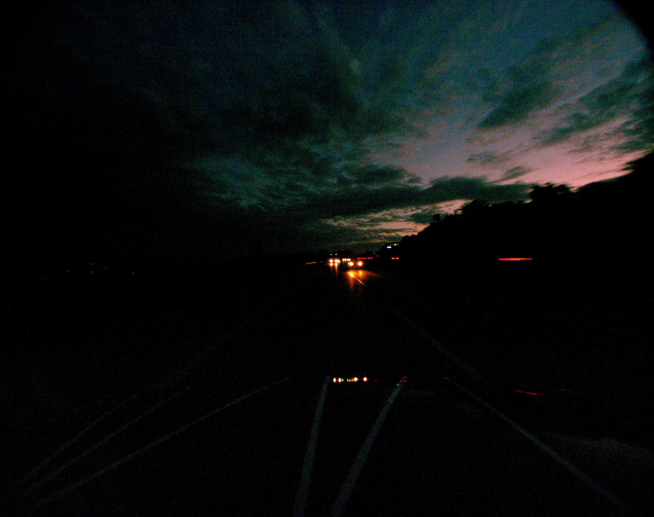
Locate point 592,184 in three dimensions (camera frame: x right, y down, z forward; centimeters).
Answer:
(4628, -1330, 4018)

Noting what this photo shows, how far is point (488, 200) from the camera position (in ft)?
195

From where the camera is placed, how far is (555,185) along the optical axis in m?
40.4

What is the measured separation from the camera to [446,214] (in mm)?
77623

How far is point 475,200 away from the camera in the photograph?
203 ft

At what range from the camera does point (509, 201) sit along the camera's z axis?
5325cm

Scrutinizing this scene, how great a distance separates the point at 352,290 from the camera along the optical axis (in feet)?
37.8

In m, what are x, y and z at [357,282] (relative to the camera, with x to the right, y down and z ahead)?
(1.91, 1.43, 15.14)

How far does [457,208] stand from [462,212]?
3.89 metres

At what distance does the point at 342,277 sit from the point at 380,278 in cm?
338

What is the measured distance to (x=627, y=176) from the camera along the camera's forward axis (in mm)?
27545

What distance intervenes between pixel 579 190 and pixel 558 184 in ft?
24.3

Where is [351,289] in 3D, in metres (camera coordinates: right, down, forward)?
(1.22, 1.49, 11.90)

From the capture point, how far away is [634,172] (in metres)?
26.2

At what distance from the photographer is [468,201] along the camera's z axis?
203 feet
